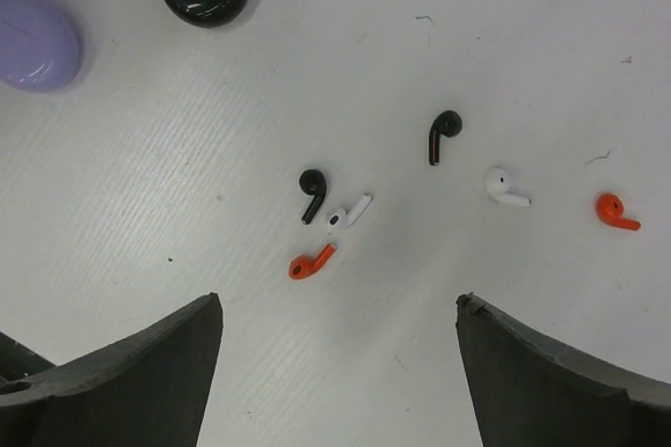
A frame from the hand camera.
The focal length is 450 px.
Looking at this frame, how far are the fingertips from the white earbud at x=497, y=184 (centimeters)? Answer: 16.7 centimetres
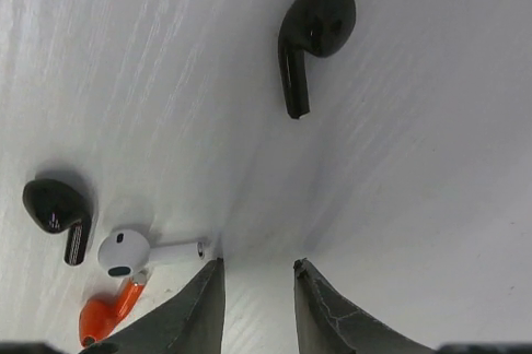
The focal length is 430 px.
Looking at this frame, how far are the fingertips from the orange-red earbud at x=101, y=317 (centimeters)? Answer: 5.8 centimetres
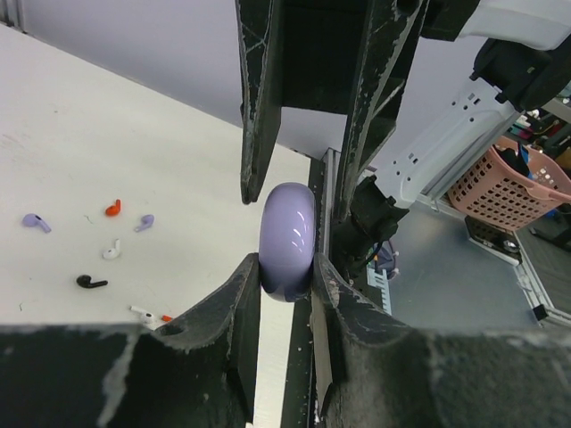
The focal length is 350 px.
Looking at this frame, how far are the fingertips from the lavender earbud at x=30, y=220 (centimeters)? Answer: 41.7 centimetres
